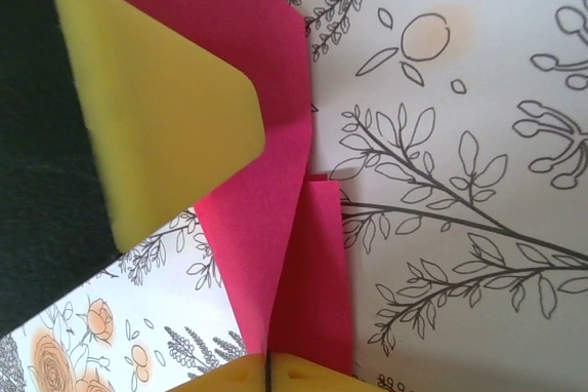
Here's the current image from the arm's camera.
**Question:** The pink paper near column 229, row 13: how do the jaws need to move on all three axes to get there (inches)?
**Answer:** Go 0.3 inches to the left, 3.0 inches up and 1.4 inches forward.

